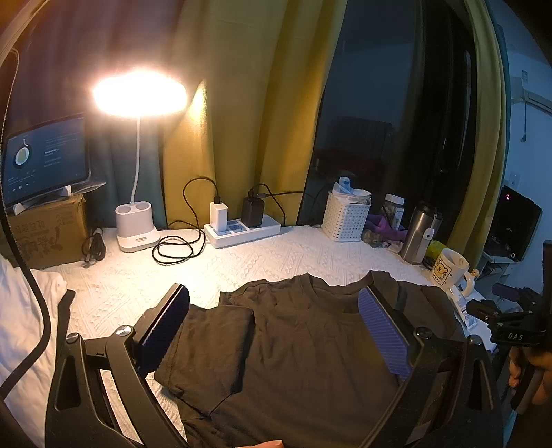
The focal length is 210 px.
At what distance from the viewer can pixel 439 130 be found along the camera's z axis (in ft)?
2.442

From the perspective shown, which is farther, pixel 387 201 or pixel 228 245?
pixel 387 201

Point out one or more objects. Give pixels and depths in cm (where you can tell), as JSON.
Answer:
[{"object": "lit desk lamp", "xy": [138, 221], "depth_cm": 39.9}, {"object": "power strip", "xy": [242, 229], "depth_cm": 49.4}, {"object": "tablet", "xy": [45, 159]}, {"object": "cardboard box", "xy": [48, 231]}]

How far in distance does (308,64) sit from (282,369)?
551 mm

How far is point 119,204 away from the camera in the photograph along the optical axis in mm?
400

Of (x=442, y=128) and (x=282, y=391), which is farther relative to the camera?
(x=442, y=128)

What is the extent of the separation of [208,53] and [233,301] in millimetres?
438

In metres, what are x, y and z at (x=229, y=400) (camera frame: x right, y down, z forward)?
(-0.051, 0.187, 0.171)

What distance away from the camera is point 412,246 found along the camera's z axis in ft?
1.566

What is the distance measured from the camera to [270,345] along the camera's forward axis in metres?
0.257

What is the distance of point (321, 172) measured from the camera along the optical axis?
0.564 meters

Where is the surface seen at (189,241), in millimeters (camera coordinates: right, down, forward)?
(-196, 27, 454)

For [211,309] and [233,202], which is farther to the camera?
[233,202]

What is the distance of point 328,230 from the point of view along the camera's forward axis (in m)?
0.581

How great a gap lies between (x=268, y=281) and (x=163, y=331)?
0.303 metres

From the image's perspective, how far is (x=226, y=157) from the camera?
1.456 feet

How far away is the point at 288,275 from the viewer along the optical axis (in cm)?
41.3

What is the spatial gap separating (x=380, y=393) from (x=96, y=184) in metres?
0.588
